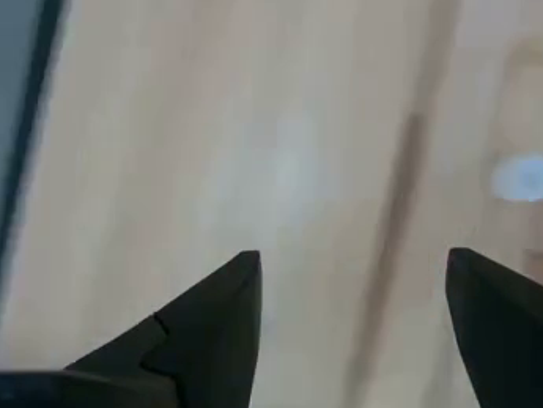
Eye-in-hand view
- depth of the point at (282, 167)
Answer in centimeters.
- The depth is 26.7 centimetres.
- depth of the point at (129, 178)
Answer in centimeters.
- The depth is 28.1 centimetres.
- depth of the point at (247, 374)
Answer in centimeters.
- The depth is 9.4 centimetres.
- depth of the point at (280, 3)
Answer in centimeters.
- The depth is 26.7 centimetres.
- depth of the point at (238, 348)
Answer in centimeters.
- The depth is 8.5 centimetres.
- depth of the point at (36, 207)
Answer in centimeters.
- The depth is 29.0 centimetres.
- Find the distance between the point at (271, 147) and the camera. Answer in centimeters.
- About 26.8 centimetres.
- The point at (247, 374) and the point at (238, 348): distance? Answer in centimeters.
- Roughly 1.1 centimetres in a straight line.
